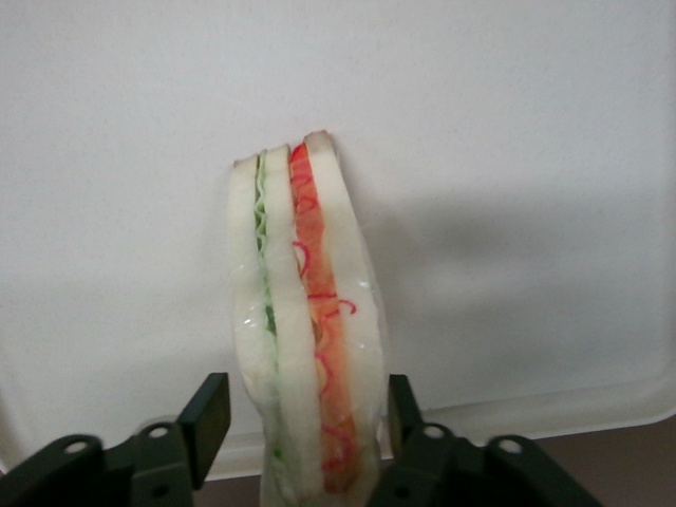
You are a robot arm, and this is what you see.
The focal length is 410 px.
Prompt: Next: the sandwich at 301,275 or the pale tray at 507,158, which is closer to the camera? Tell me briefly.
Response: Looks like the sandwich.

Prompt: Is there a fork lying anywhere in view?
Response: No, there is no fork.

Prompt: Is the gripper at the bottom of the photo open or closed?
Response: The gripper is open, with its two black jaws apart.

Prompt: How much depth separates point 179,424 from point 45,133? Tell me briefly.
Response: Around 2.9 inches, I think.

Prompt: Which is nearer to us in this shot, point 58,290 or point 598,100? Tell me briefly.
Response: Point 598,100, it seems.

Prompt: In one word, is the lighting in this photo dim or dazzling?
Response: Dim

